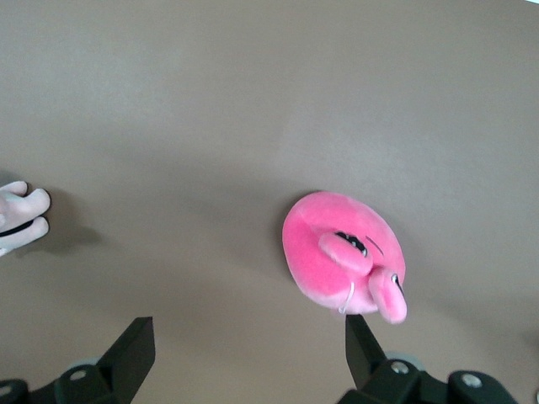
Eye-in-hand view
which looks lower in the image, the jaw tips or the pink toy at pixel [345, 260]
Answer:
In the image, the jaw tips appear lower than the pink toy at pixel [345, 260].
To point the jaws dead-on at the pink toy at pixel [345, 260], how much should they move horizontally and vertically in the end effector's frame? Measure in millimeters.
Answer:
Move 91 mm right and 22 mm down.
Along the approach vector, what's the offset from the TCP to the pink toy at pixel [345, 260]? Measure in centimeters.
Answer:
18.0 cm in the pointing direction.
